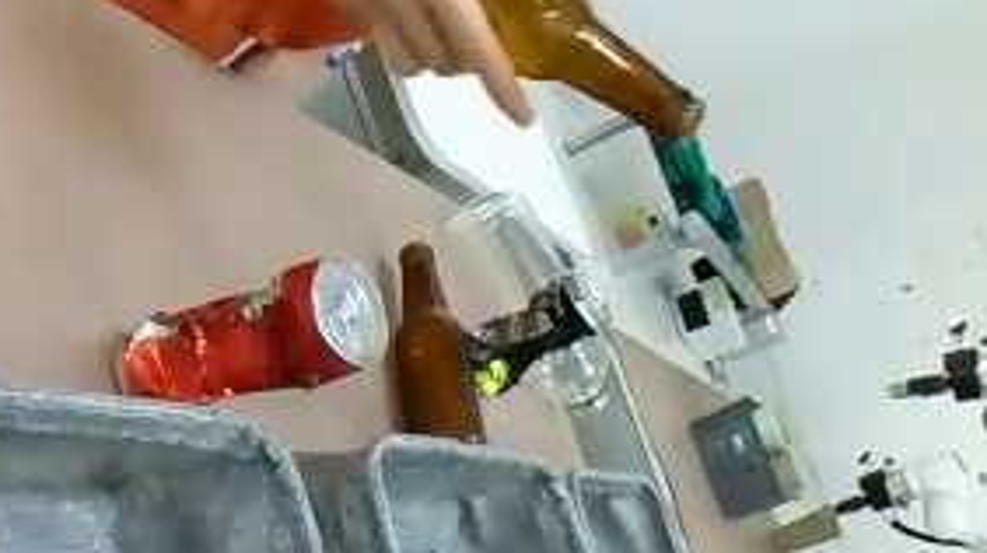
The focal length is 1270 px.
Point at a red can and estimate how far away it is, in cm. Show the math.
Position in the image: (313, 327)
Opposite edges: (235, 296), (266, 389)
Apparent span = √((266 - 235)² + (389 - 296)²) = 98 px
Real span ≈ 4.4 cm
Depth = focal length × real span / apparent span = 1270 × 4.4 / 98 = 57.0 cm
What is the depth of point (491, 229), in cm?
130.3
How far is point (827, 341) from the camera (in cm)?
346.6
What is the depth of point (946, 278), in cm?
332.1
